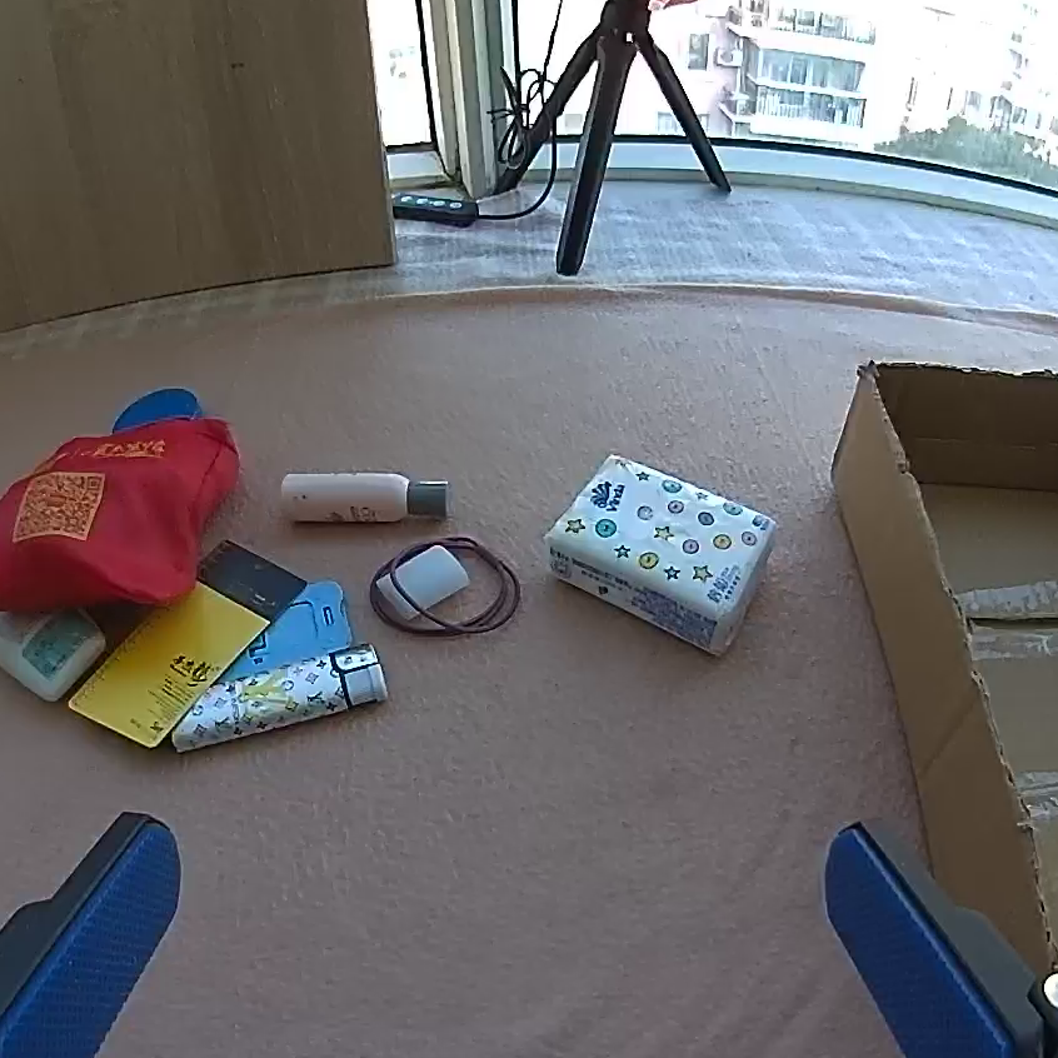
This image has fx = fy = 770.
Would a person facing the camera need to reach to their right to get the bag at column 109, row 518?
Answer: yes
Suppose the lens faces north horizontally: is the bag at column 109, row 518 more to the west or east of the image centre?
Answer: west
